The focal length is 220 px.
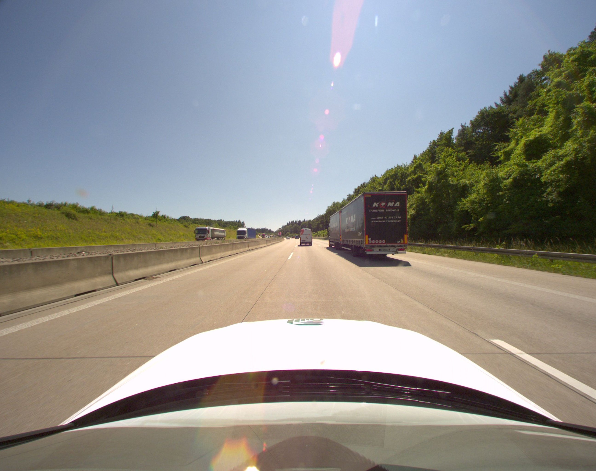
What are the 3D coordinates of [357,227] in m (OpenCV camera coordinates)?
(3.66, -0.44, 14.65)

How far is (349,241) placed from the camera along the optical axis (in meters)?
17.0

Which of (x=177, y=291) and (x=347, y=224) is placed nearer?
(x=177, y=291)

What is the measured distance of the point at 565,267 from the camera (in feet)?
27.6

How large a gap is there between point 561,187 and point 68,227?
49.2 meters

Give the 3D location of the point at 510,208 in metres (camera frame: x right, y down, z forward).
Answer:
(12.88, -1.59, 13.81)

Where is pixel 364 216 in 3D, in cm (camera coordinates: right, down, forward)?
(338, -96, 1209)

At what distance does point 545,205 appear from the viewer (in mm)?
12716

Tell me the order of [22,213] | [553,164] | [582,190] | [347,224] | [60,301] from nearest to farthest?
[60,301] < [582,190] < [553,164] < [347,224] < [22,213]

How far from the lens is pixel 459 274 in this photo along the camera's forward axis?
28.6ft

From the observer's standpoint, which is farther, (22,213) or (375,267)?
(22,213)

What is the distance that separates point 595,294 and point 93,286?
13.3 meters

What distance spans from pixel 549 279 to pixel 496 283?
235cm

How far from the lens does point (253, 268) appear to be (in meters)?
10.8

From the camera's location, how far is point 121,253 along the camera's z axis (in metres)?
9.18

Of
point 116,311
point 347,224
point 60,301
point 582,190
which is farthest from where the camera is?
point 347,224

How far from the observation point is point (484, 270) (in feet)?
31.4

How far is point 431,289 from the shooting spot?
628 cm

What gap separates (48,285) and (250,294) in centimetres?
480

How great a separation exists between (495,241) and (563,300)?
1396 centimetres

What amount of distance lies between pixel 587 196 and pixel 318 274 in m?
13.6

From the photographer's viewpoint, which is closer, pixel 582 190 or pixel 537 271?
pixel 537 271

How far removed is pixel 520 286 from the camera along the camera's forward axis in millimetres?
6483
